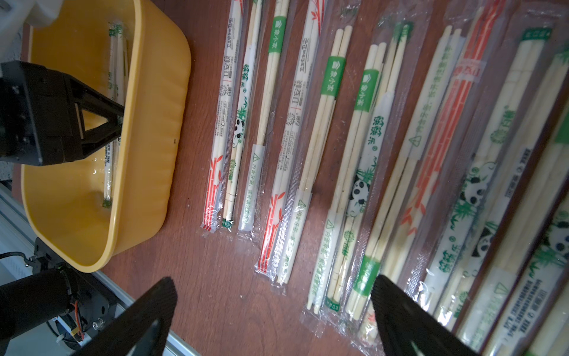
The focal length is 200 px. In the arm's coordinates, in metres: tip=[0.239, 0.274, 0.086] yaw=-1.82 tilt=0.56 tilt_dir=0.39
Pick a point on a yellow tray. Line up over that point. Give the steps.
Yellow tray: pixel (86, 231)
Where the gripper would land: (310, 238)
Error right in the image ~ -0.250 m
Error up in the image ~ -0.014 m, after correcting for the viewing angle (in raw pixels, the point is above the landing spot)
Image right, in the arm's axes = (cos(yaw), sin(yaw)) = (cos(-1.82), sin(-1.82)) = (-0.247, -0.969)
Image up, in the arm's axes = (-sin(yaw), cos(yaw)) = (0.969, -0.247)
Move = error right * image right + error up * image up = -0.250 * (-0.247, -0.969) + (-0.014) * (0.969, -0.247) = (0.048, 0.246) m
Target = tip + move = (0.239, 0.274) + (0.048, 0.246) = (0.287, 0.520) m
Distance to move = sqrt(0.048**2 + 0.246**2) = 0.251 m
Lined up already (within 0.02 m)? 0.251 >= 0.02, so no
